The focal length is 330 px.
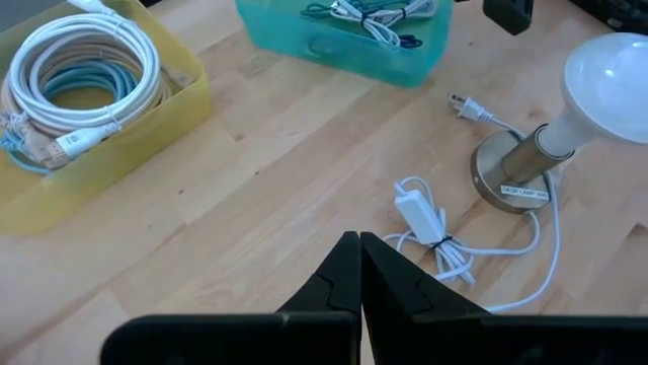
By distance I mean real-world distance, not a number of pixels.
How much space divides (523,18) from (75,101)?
0.50 meters

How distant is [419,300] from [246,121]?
1.195ft

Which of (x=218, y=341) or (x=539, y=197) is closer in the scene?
(x=218, y=341)

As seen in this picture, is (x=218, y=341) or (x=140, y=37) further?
(x=140, y=37)

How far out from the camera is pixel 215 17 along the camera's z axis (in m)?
0.45

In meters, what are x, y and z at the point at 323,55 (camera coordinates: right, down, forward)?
(-0.004, -0.165, 0.415)

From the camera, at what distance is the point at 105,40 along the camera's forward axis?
0.35 m

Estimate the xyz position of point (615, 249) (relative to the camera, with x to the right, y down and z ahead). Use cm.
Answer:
(31.7, 7.0, 35.6)

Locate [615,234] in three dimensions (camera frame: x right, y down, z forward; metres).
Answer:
(0.323, 0.055, 0.362)

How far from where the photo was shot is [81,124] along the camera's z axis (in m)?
0.29

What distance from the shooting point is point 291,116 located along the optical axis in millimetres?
400

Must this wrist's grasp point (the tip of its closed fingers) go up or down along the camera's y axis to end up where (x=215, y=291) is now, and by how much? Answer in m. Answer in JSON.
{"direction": "down", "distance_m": 0.085}

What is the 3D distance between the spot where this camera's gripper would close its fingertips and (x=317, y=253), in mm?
237

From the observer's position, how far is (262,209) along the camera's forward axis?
0.35m

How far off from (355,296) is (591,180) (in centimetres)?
44.7

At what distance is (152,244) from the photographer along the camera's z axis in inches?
13.22

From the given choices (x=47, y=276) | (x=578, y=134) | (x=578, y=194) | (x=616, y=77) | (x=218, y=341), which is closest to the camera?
(x=218, y=341)

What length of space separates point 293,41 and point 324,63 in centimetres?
4.8

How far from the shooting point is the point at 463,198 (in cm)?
37.1

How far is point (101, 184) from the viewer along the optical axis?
1.134 ft

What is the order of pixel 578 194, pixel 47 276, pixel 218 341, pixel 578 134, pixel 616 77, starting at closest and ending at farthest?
pixel 218 341
pixel 616 77
pixel 578 134
pixel 47 276
pixel 578 194

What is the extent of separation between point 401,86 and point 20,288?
467mm

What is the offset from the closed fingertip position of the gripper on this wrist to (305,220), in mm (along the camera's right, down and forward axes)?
(-33, 18, 243)

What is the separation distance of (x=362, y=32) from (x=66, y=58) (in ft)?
1.15

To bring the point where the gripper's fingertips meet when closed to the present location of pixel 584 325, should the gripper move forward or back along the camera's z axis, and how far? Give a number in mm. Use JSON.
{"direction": "back", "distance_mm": 74}

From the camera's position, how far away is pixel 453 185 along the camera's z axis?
1.236 feet

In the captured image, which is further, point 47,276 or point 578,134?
point 47,276
